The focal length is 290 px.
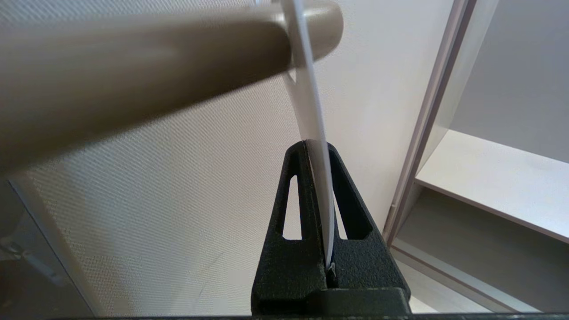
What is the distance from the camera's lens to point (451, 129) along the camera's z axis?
1.194m

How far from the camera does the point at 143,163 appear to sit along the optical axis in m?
0.155

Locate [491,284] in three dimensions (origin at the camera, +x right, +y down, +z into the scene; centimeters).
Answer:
(74.3, 43.0, 101.8)

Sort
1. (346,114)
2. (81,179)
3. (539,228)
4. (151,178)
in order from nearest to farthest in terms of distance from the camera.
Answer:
(81,179) < (151,178) < (346,114) < (539,228)

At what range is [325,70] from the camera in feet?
0.991

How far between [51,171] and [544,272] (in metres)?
1.428

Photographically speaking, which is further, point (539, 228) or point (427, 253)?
point (427, 253)

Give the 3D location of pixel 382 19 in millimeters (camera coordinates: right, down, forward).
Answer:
(131, -189, 378)

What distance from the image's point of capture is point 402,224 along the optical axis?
123.8cm

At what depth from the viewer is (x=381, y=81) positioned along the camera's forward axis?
1.525 ft

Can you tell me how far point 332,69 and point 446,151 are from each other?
975mm

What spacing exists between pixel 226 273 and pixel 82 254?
14.0 cm

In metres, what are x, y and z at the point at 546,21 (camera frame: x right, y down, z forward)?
(0.809, -0.436, 0.883)

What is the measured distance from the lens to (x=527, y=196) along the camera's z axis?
0.906 meters

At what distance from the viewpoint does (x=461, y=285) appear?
1.048 metres

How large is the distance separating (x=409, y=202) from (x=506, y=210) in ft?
1.089

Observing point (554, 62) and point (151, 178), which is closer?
point (151, 178)

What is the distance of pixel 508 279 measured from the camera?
40.20 inches

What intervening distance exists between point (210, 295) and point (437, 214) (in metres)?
1.283

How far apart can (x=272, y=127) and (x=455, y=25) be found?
656mm

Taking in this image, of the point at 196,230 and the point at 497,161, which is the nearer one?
the point at 196,230

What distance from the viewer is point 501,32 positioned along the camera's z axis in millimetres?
958

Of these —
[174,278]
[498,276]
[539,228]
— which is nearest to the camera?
[174,278]
